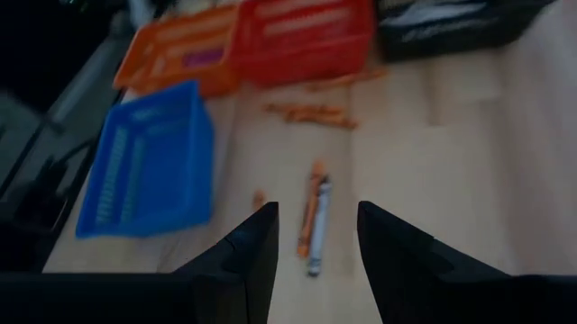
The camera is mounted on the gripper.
**Is the blue basket at (x=147, y=199) right of the gripper or left of it?
a. left
b. right**
a

**Is the black basket at (x=480, y=23) right of the gripper or left of it?
a. left
b. right**
b

**What's the approach-axis offset to the black basket at (x=480, y=23) from the fingertips?
a. 0.399 metres
b. 0.192 metres**
b

**In gripper-forward terms, how far away is the blue basket at (x=147, y=199) from the tips?
a. 0.383 metres
b. 0.776 metres
c. 0.093 metres
d. 0.189 metres**
d

**Which direction, up or down in its own view, must the hand go to point right at the black basket at (x=480, y=23)?
a. down
b. up**
b

